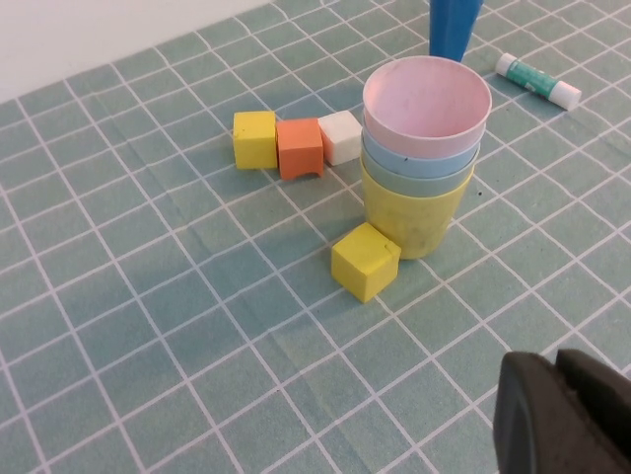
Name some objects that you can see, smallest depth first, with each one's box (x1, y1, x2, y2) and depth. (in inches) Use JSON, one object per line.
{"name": "blue cup", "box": [362, 127, 485, 179], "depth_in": 14.6}
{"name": "pink cup", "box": [363, 56, 492, 159], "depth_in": 16.0}
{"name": "yellow cup", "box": [361, 163, 474, 260], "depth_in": 16.5}
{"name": "yellow cube", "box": [331, 223, 401, 303], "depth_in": 16.6}
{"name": "orange cube", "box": [277, 118, 324, 180], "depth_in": 19.8}
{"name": "yellow cube", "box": [233, 112, 278, 170], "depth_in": 20.1}
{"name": "blue plastic object", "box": [430, 0, 483, 62], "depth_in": 20.5}
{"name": "white cube", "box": [318, 111, 362, 166], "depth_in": 20.5}
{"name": "green and white tube", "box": [495, 53, 582, 111], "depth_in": 22.5}

